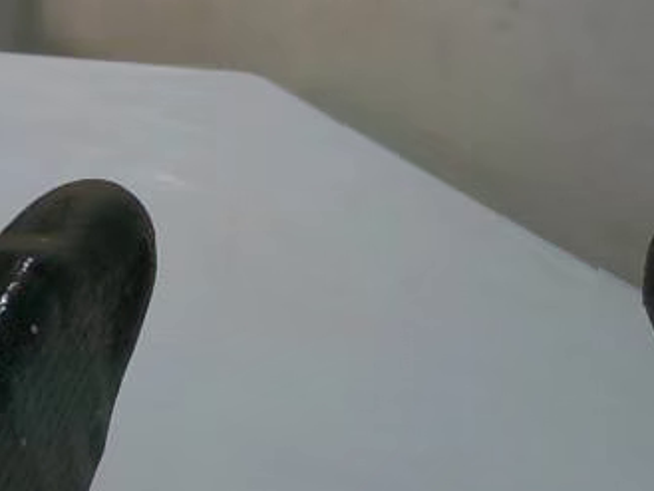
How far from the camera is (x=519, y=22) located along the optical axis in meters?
0.796

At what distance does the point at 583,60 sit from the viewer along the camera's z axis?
2.512 ft

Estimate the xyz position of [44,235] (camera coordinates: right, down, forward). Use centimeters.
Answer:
(-2.8, -0.1, 8.2)

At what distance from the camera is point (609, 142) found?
766 mm

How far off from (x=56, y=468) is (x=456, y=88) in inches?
32.29

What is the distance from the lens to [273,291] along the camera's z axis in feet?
1.377

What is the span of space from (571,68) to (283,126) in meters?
0.289

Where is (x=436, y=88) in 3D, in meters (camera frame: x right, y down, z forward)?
(0.122, -0.173, 0.875)

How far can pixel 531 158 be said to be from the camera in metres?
0.805

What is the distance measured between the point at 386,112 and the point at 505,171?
6.70 inches

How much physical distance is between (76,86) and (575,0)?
488mm

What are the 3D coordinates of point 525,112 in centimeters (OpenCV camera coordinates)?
(20.2, -13.5, 80.4)

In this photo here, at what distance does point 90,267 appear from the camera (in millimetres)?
81

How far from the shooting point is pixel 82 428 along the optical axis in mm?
83

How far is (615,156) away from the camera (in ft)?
2.510

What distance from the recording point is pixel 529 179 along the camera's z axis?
809 millimetres
